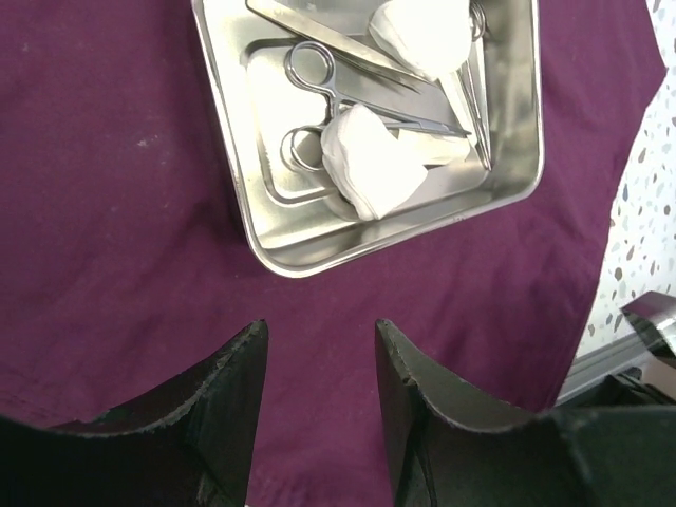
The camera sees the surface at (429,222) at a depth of 27.3 centimeters.
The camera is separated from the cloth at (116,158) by 20.1 centimeters.
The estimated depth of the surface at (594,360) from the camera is 51.2 centimeters.
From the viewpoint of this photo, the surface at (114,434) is 4.5 centimeters away.
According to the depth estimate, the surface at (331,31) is 24.5 centimeters from the camera.
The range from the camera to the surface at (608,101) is 42.8 centimeters.
